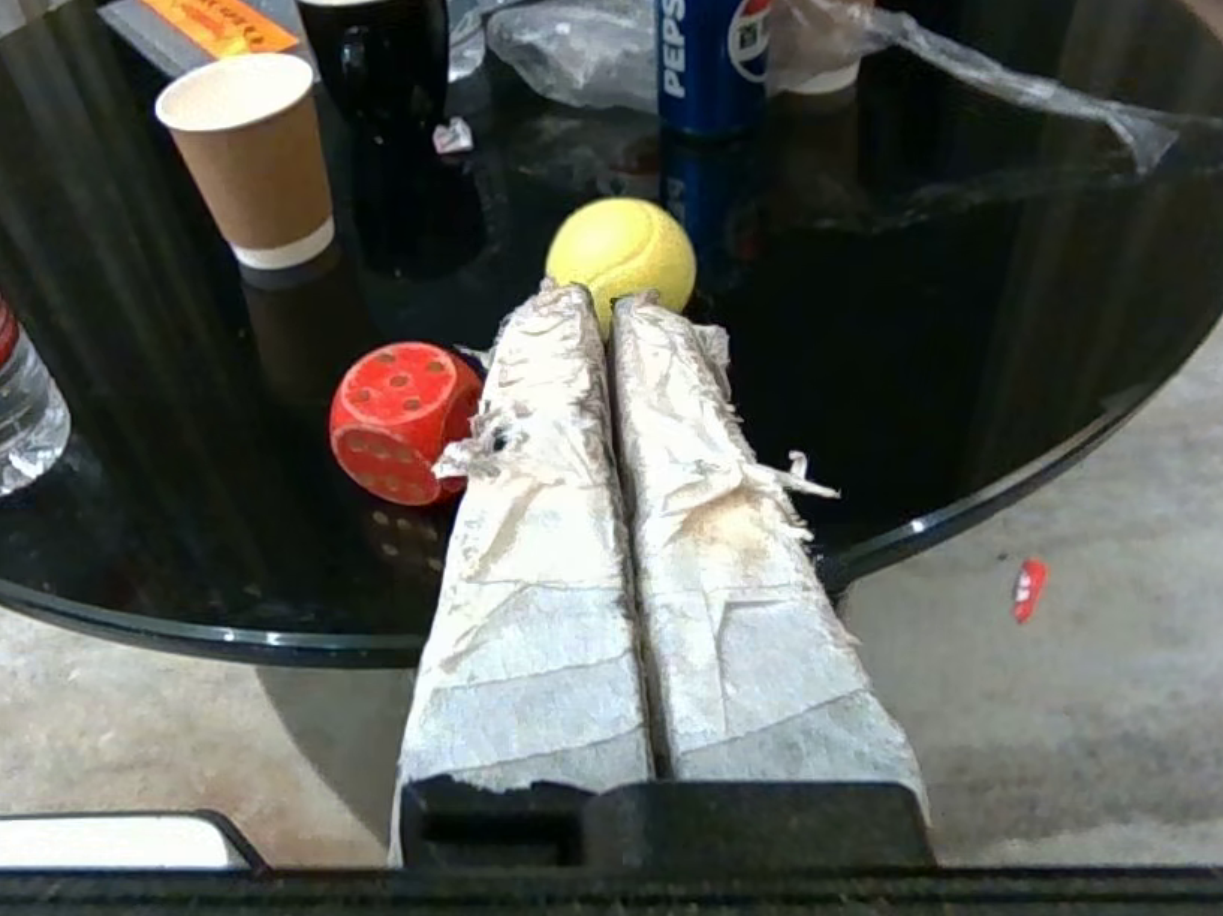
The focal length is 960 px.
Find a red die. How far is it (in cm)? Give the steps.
Position in the image: (400, 419)
Edges: (385, 500), (416, 342)
Size in pixels = √((416 - 385)² + (500 - 342)²) = 161 px
Physical size ≈ 6.5 cm
Depth = focal length · physical size / size in pixels = 960 · 6.5 / 161 = 38.8 cm
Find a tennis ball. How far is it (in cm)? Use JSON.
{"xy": [621, 258], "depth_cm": 41.2}
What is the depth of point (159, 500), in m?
0.42
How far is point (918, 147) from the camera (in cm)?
54.6
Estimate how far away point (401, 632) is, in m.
0.35
